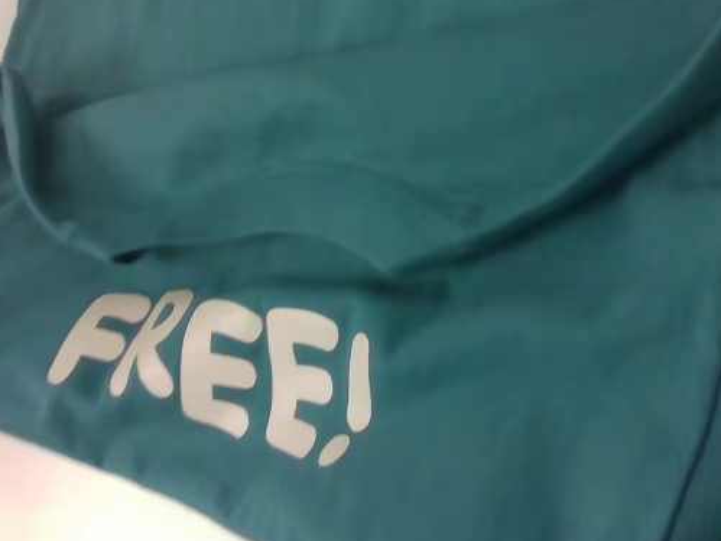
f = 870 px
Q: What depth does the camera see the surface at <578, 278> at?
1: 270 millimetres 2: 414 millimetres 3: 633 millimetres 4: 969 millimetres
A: 1
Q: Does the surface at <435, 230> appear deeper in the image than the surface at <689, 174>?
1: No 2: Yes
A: 2
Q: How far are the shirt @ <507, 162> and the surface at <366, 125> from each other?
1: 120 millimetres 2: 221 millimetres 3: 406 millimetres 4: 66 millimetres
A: 4
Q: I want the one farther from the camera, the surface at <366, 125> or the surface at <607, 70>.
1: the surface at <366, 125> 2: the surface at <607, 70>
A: 1
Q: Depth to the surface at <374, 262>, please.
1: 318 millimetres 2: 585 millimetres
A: 1
